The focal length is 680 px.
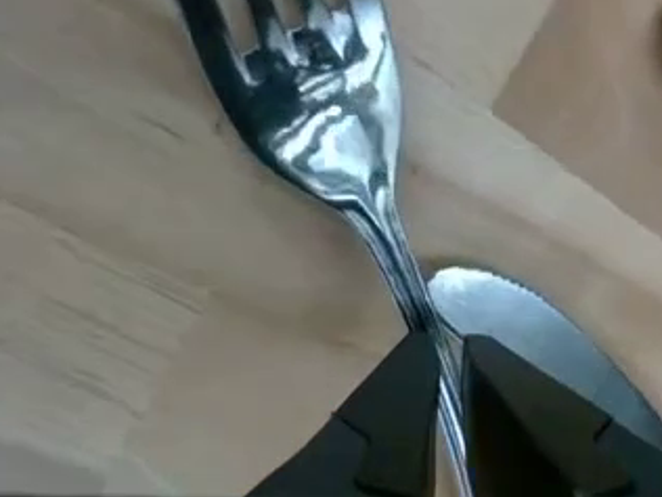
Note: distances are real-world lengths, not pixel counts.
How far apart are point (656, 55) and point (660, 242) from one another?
0.038 metres

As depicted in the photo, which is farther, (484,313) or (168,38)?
(484,313)

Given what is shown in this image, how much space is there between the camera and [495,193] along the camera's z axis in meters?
0.118

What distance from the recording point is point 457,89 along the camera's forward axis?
109mm

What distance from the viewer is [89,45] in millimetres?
90

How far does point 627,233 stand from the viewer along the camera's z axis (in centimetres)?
13.2

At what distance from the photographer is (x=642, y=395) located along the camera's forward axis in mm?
147

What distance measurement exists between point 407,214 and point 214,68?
0.040 meters

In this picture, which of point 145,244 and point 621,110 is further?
point 621,110

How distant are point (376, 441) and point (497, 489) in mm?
23

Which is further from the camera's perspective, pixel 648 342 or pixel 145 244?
pixel 648 342

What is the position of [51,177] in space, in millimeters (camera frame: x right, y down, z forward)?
(-38, -10, 93)

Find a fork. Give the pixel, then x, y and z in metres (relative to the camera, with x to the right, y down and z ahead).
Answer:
(319, 74), at (-0.002, -0.025, 0.098)

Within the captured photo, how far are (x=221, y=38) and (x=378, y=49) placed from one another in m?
0.023

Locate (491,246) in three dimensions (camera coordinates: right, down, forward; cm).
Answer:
(2.9, 0.0, 12.2)

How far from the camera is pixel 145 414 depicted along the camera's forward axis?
0.359ft

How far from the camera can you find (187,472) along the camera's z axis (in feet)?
0.379

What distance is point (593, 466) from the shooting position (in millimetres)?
62
